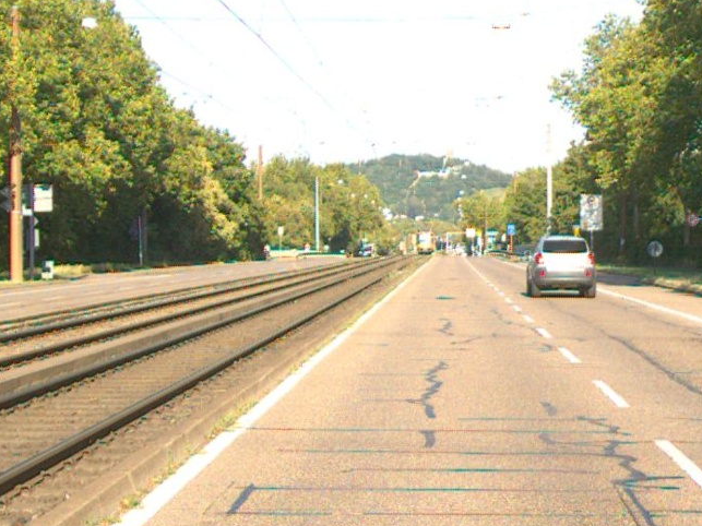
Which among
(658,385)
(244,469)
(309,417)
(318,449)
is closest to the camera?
(244,469)

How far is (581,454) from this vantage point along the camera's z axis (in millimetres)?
12805

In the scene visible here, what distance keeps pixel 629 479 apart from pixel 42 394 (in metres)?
9.28

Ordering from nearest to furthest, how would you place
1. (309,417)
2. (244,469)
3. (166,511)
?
(166,511) < (244,469) < (309,417)

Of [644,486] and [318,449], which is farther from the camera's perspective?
[318,449]

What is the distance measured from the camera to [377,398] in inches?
687

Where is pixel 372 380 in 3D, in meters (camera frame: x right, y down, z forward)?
(0.25, 1.25, 19.71)

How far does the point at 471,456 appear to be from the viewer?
12.8 m

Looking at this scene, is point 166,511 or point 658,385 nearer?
point 166,511

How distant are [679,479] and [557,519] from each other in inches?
76.7

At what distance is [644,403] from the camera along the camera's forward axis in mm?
16797

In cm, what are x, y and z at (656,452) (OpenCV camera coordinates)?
(225, 133, 1285)

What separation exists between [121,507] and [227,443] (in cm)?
349

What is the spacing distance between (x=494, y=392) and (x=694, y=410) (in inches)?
105

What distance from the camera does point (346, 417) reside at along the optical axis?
15.6m

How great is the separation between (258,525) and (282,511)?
550 mm

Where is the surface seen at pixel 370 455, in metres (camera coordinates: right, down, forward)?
(0.15, 1.32, 12.75)

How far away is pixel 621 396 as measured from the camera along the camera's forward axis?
57.5 ft

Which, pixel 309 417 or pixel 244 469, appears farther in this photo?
pixel 309 417

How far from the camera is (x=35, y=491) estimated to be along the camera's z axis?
476 inches

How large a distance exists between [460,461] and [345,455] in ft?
2.86

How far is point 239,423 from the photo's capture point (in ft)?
48.9

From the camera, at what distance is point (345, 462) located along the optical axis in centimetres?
1235
